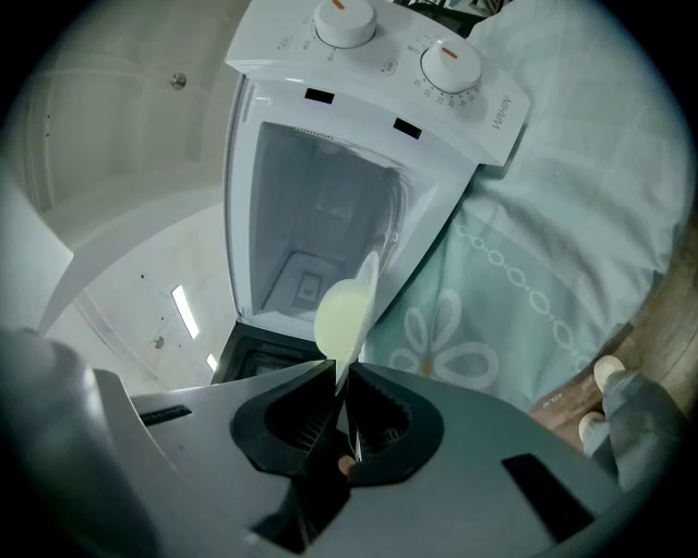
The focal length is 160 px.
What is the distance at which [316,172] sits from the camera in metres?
0.35

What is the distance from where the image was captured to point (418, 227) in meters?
0.17

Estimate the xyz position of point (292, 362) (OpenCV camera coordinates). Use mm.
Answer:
(-92, 139, 254)

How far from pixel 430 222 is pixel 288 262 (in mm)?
352

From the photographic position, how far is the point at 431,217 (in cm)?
15.7

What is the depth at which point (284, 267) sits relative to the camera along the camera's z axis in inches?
15.50

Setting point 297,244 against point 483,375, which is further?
point 297,244

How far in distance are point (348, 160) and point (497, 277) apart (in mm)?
369

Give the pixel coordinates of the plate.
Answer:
[347,311]

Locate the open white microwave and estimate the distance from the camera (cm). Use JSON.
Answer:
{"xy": [327, 197], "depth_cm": 38.8}

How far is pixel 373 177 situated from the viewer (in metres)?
0.35

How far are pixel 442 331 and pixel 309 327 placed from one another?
221 mm

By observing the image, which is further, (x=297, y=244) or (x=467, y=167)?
(x=297, y=244)

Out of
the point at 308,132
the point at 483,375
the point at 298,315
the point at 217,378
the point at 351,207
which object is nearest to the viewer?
the point at 483,375

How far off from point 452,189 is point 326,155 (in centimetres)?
30.5

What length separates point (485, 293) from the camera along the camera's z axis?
114 mm

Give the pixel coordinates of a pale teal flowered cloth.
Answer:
(522, 273)

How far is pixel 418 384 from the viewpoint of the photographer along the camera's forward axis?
0.232 ft

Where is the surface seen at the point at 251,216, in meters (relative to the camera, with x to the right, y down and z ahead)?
(-0.105, -0.070, 0.160)

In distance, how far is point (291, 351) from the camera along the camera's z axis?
25.7 cm
